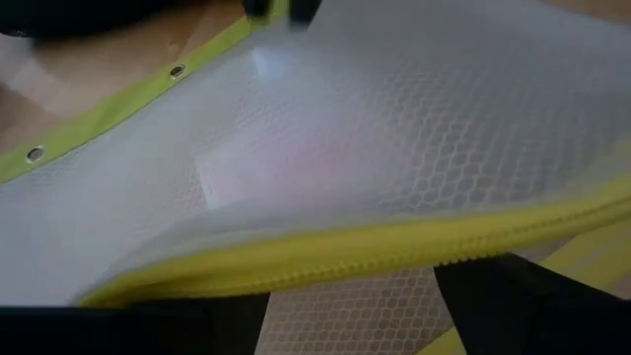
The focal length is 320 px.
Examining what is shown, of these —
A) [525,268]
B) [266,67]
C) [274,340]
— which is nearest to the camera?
[525,268]

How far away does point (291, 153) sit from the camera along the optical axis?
171mm

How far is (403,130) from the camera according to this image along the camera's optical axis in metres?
0.161

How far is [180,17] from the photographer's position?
10.39 inches

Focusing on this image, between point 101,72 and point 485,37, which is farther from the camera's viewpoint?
point 101,72

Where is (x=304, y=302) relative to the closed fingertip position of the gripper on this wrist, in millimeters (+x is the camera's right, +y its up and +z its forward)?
(-16, -33, 26)

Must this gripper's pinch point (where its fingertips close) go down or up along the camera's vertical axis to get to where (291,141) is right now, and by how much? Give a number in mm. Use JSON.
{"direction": "up", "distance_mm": 40}

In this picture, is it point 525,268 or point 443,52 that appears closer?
point 525,268

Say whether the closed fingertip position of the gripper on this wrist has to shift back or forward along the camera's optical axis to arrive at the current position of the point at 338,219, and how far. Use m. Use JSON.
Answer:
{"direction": "forward", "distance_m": 0.038}

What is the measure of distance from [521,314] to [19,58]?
0.425 meters

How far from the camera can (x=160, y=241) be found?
0.165 metres

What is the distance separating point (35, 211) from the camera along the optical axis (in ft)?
0.651

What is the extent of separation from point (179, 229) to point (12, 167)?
0.161 metres

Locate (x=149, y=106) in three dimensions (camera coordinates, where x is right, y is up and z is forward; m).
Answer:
(-0.117, 0.051, 0.220)

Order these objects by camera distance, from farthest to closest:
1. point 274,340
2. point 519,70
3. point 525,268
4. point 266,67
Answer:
point 266,67, point 519,70, point 274,340, point 525,268

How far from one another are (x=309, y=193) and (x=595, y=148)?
127mm

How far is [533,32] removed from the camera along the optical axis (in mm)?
175

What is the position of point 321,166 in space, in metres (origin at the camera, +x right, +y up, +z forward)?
(0.002, 0.007, 0.162)

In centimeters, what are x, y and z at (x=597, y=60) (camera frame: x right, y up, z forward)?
(13.7, 5.9, 15.5)

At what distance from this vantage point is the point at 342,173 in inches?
6.22

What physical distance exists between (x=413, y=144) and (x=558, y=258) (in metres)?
0.074

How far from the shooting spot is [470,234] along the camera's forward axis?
3.31 inches

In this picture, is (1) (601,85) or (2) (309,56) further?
(2) (309,56)

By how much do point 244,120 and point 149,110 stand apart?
7.8 centimetres

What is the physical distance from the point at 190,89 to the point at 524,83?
20.0 centimetres

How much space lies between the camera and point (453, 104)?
0.534 ft

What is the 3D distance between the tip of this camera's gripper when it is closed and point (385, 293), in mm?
38
